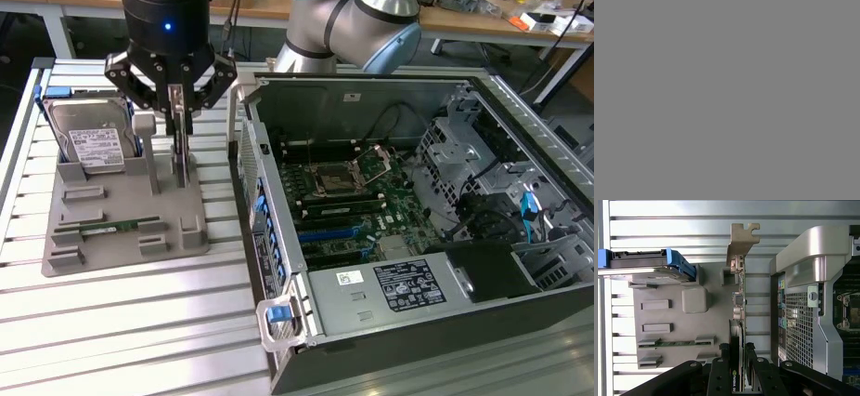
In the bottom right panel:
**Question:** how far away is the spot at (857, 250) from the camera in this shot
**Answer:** 16.4 centimeters

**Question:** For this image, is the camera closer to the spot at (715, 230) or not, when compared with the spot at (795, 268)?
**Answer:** no

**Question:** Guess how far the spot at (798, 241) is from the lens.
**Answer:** 19.1 centimeters

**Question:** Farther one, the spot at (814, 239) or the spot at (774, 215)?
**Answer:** the spot at (774, 215)

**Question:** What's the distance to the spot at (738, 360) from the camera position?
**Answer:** 14.3 centimeters

